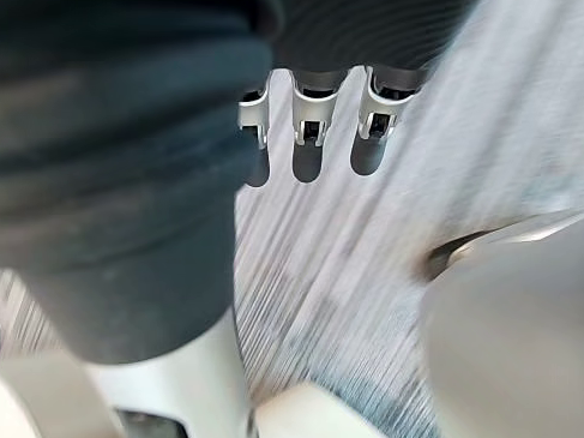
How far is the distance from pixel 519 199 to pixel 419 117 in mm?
185

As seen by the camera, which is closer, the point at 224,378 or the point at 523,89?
the point at 224,378

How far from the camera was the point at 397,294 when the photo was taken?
0.580m

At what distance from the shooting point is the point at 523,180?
1.676 feet

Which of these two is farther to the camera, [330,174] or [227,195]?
[330,174]

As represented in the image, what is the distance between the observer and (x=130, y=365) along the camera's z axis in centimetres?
6.9

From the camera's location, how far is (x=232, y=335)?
8.4 centimetres

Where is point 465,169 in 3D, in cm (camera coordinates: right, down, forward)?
(25.5, -7.2, 54.0)

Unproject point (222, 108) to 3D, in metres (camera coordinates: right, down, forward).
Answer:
(-0.011, -0.018, 0.060)

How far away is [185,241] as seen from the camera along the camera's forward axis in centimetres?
6.4

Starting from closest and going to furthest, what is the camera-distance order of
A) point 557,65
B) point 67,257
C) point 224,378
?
point 67,257 < point 224,378 < point 557,65

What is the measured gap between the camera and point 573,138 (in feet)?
1.598

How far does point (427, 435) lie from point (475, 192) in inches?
14.52

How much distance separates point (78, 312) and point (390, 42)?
0.083 meters

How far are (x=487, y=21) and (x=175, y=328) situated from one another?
0.632 metres

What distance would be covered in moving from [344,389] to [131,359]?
0.617 metres

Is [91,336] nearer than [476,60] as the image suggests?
Yes

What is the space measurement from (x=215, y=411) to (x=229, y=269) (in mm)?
33

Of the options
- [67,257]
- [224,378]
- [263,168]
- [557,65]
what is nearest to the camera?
[67,257]

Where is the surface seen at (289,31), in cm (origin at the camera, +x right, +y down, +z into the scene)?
(0.0, -3.6, 6.9)

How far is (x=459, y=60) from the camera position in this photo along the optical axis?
54.5 cm

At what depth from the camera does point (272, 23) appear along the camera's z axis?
6.2 cm

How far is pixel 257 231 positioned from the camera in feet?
2.291
